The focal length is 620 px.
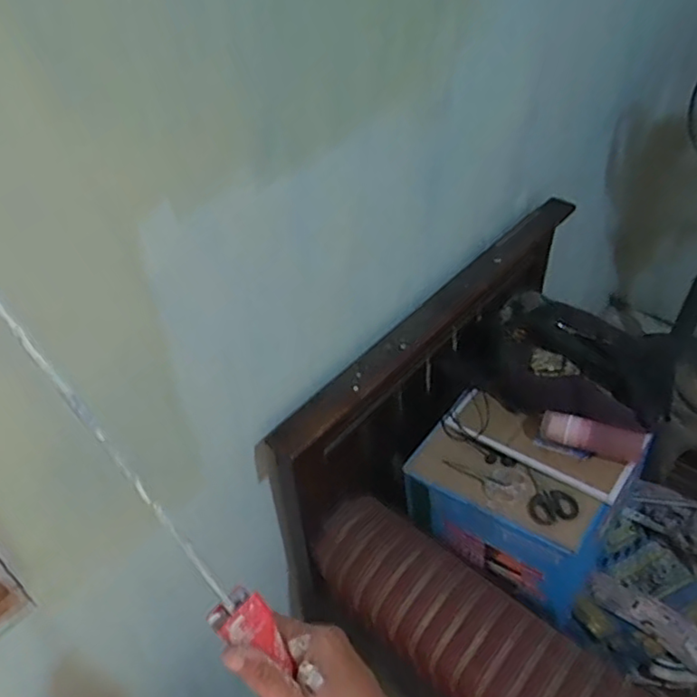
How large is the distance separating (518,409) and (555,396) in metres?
0.067

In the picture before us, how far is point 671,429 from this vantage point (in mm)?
1182

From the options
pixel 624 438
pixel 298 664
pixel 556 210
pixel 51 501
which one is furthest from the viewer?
pixel 556 210

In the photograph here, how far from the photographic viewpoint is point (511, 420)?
1053 mm

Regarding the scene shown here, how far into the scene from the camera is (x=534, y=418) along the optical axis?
1.051 metres

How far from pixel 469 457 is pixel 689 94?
85.0cm

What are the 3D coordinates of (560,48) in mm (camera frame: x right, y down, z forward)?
(386, -546, 1127)

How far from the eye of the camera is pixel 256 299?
84.4 centimetres

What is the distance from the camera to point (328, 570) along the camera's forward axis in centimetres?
102.1

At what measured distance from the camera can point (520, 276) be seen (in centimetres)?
138.7

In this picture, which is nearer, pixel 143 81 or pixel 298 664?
pixel 298 664

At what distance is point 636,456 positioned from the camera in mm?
977

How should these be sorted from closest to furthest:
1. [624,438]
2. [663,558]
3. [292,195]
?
[292,195] → [624,438] → [663,558]

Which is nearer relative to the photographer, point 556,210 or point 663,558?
point 663,558

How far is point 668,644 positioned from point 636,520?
237 millimetres

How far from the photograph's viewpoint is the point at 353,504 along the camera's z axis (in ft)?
3.468

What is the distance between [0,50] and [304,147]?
0.343 metres

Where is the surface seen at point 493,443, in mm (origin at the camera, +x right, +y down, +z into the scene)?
(242, 158, 1033)

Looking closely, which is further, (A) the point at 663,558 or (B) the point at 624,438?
(A) the point at 663,558

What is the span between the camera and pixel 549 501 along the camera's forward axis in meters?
0.936

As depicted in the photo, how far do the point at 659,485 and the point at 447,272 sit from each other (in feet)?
2.094

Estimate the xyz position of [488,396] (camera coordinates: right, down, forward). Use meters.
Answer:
(0.243, 0.083, 1.075)

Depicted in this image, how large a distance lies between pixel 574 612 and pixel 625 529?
22.7 centimetres
